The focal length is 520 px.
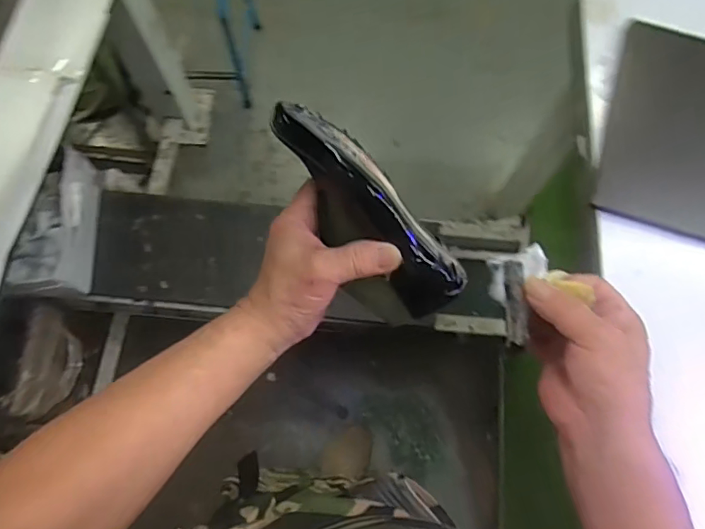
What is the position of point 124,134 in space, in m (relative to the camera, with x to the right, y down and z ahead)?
(-0.751, -0.429, 1.709)

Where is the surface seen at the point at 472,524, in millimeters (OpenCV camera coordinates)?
(300, 648, 1295)

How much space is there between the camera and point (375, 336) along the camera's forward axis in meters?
1.413

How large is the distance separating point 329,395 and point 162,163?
844 mm

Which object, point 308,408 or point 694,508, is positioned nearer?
point 694,508

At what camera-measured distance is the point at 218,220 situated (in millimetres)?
1254

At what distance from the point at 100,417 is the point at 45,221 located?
0.885 metres

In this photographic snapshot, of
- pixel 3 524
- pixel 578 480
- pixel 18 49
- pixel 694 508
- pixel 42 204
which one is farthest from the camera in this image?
pixel 42 204

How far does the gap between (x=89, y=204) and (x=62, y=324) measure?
33.1 centimetres

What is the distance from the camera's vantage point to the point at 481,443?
135.5cm

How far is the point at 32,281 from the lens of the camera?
3.391ft

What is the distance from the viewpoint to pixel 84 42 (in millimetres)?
934

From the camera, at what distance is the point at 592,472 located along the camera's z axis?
349 mm

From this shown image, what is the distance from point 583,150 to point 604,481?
583 millimetres

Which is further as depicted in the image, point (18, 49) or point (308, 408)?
point (308, 408)

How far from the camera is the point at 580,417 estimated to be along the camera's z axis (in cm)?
35.4

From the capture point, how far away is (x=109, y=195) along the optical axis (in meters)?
1.217

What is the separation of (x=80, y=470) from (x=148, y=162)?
4.656 feet

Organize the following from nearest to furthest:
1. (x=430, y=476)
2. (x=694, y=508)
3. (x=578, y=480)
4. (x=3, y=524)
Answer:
(x=3, y=524) → (x=578, y=480) → (x=694, y=508) → (x=430, y=476)

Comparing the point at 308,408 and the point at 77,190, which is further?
the point at 308,408

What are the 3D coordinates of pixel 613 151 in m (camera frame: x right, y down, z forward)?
(0.503, -0.217, 1.001)

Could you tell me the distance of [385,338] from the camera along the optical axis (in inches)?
55.56

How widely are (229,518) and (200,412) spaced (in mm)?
194
